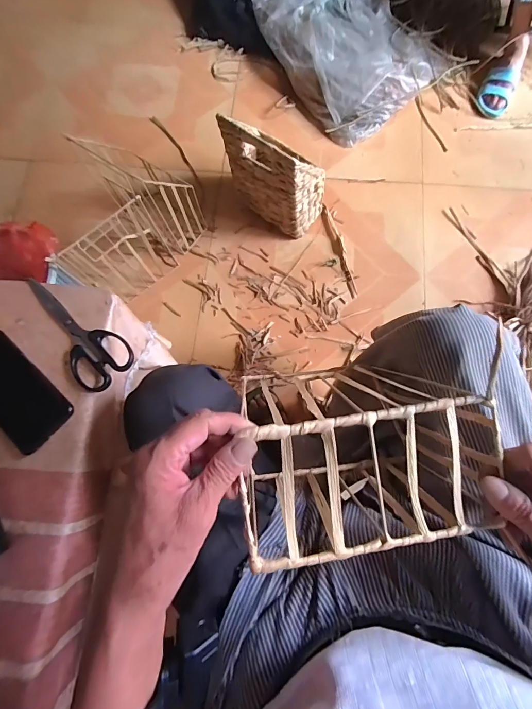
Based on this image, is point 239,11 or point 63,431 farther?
point 239,11

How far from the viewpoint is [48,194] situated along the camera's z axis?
1074 mm

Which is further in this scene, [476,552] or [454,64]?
[454,64]

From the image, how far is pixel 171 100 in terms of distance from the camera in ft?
3.61

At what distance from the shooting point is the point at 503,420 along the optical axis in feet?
1.19

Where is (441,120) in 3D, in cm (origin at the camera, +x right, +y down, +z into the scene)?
(54.1, -72.2, 102.4)

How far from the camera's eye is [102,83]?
113.5cm

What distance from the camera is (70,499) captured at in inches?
17.42

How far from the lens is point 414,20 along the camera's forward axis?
3.423ft

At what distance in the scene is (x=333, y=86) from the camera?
3.170 feet

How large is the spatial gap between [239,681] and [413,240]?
0.97 meters

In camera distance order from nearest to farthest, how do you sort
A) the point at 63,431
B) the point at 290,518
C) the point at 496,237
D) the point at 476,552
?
the point at 290,518 < the point at 476,552 < the point at 63,431 < the point at 496,237

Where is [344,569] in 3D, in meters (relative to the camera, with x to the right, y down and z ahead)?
(0.079, 0.211, 0.355)

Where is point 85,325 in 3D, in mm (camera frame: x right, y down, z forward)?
(-239, -40, 477)

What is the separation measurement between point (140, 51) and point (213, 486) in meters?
1.48

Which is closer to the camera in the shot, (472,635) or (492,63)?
(472,635)

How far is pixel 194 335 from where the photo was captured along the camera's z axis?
919 mm

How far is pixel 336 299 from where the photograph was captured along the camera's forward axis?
91.9 cm

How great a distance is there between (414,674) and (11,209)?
1.37 m

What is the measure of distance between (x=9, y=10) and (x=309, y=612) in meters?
1.92

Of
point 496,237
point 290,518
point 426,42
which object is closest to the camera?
point 290,518

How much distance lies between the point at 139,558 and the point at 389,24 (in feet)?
4.79

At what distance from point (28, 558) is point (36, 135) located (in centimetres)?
122.1
